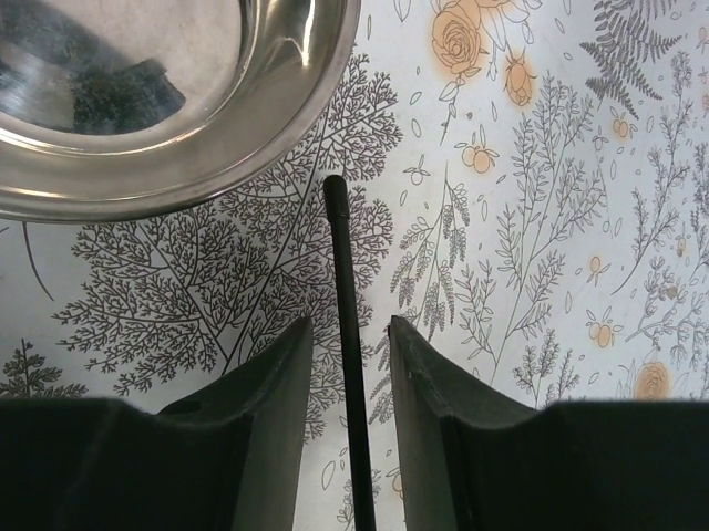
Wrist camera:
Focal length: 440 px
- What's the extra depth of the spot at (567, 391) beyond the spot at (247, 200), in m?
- 0.085 meters
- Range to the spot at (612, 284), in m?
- 0.246 meters
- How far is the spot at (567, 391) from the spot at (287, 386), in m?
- 0.195 meters
